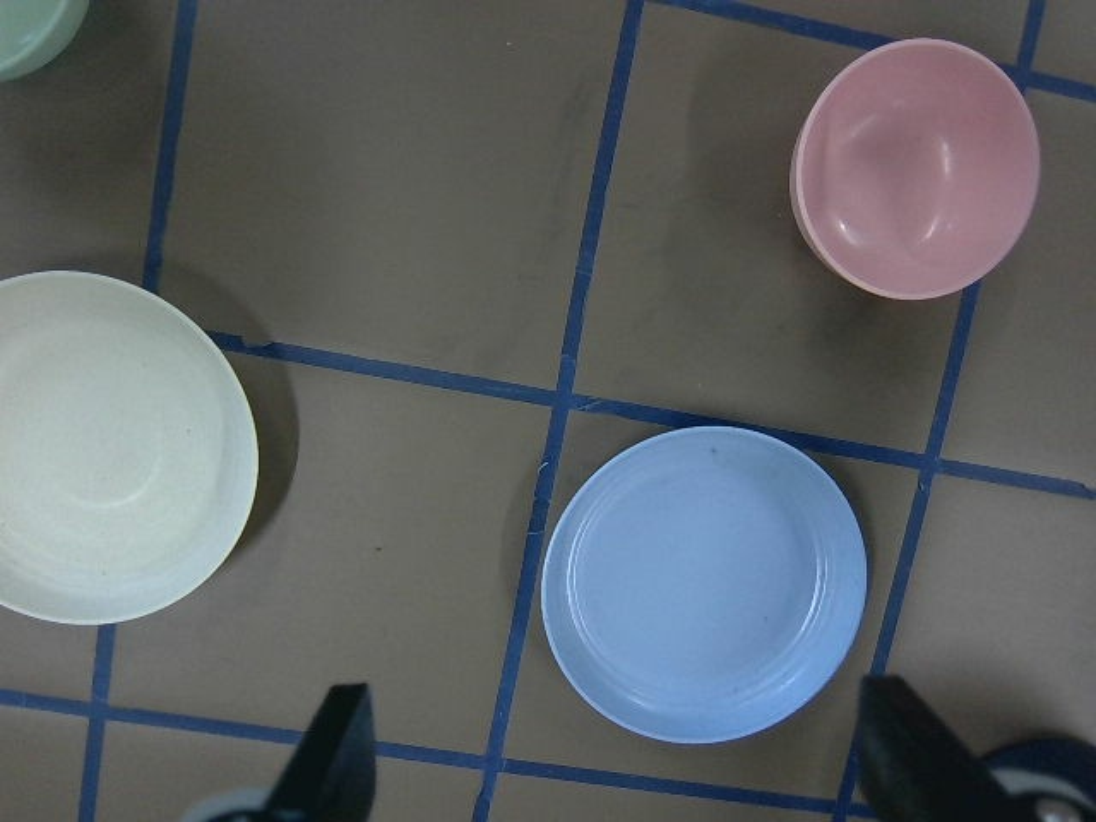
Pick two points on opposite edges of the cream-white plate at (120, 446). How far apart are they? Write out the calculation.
Real size ≈ 19.5 cm
Opposite edges: (129, 283), (129, 620)
Size in pixels = 620 - 283 = 337 px
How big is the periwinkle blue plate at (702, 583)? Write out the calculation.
Real size ≈ 20.1 cm
Opposite edges: (542, 585), (865, 585)
Size in pixels = 865 - 542 = 323 px
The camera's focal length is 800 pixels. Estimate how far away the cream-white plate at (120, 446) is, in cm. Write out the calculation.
Distance = focal length · real size / size in pixels = 800 · 19.5 / 337 = 46.3 cm
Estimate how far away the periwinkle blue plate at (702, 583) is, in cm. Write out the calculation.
Distance = focal length · real size / size in pixels = 800 · 20.1 / 323 = 49.8 cm
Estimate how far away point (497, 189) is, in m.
0.47
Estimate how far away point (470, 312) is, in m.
0.48
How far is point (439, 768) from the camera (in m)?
0.52
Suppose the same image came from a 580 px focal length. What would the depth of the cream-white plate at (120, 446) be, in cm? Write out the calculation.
Distance = focal length · real size / size in pixels = 580 · 19.5 / 337 = 33.6 cm
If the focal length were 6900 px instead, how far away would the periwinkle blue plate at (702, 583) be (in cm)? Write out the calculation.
Distance = focal length · real size / size in pixels = 6900 · 20.1 / 323 = 429.4 cm
